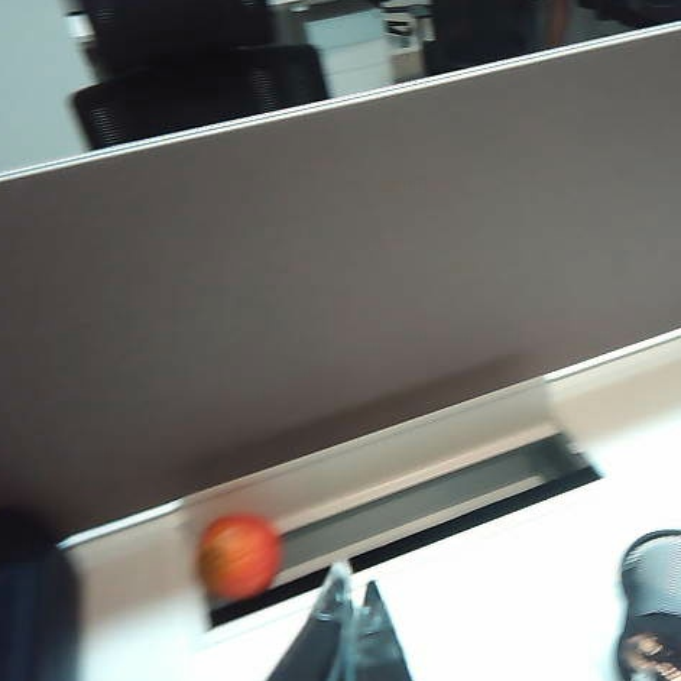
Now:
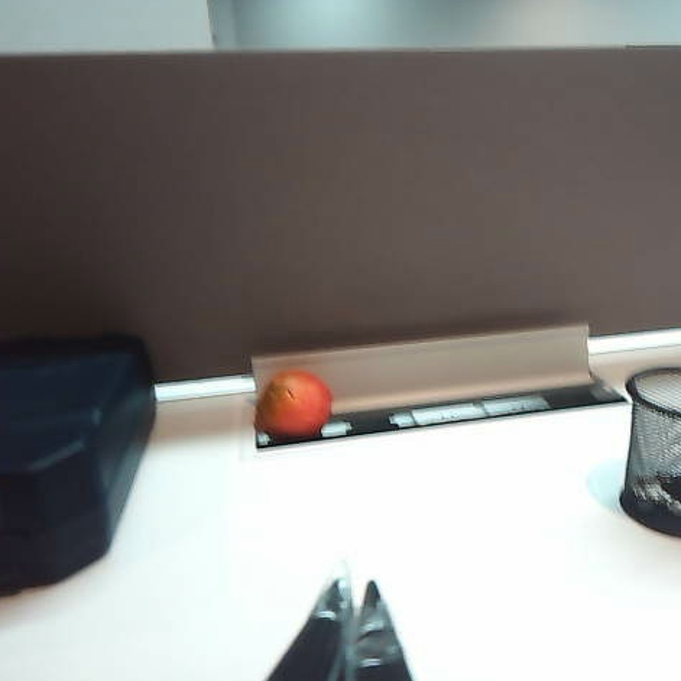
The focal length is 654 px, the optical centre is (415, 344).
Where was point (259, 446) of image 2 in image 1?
[210, 619]
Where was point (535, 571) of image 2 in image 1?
out of view
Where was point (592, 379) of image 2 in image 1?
[556, 428]
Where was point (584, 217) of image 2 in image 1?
[538, 261]
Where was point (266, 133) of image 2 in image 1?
[132, 265]
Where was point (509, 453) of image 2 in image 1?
[487, 589]
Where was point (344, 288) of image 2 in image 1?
[270, 396]
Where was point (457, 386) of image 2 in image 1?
[415, 466]
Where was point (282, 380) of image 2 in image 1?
[222, 537]
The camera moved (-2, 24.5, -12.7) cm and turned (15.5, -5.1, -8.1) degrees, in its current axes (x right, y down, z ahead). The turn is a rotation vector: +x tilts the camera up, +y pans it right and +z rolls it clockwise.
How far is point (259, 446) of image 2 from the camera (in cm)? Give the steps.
In image 1: (210, 619)
Lens distortion: small
Without the rotation = (210, 619) rotated by (-15.5, 5.1, 8.1) degrees = (190, 813)
Disparity in y = 813 - 446 = 367 px
Pixels from centre = 813 - 344 = 469 px
Depth = (focal length * move down - pixels from centre * move ahead) / disparity = (654 * 24.5 - 469 * (-12.7)) / 367 = (16023 - (-5956.3)) / 367 = 21979.3 / 367 = 59.9 cm
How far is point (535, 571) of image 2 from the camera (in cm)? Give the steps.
In image 1: out of view, so can't triangulate
Estimated depth: about 43.4 cm
